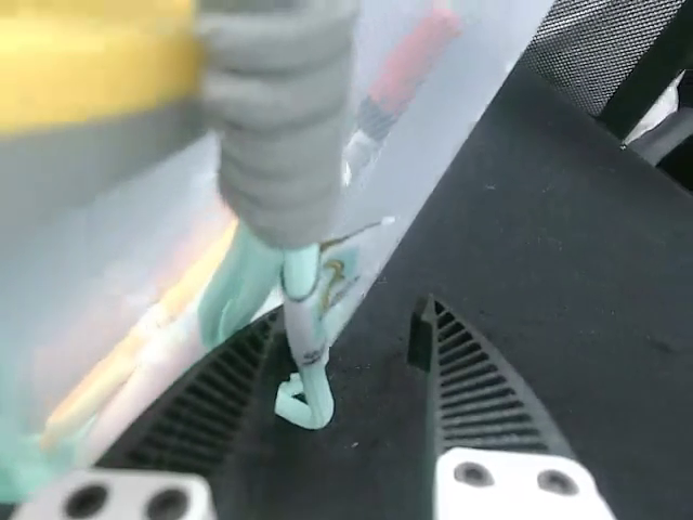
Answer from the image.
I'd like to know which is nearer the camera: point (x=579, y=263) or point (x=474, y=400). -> Comparing point (x=579, y=263) and point (x=474, y=400), the smaller distance from the camera belongs to point (x=474, y=400).
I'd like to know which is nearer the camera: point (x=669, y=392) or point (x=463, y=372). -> Comparing point (x=669, y=392) and point (x=463, y=372), the smaller distance from the camera belongs to point (x=463, y=372).
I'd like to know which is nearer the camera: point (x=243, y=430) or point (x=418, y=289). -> Comparing point (x=243, y=430) and point (x=418, y=289), the smaller distance from the camera belongs to point (x=243, y=430).
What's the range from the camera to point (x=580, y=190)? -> In this image, the depth of point (x=580, y=190) is roughly 35 cm.
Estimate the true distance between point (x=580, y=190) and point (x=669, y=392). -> Point (x=580, y=190) and point (x=669, y=392) sit about 15 cm from each other.
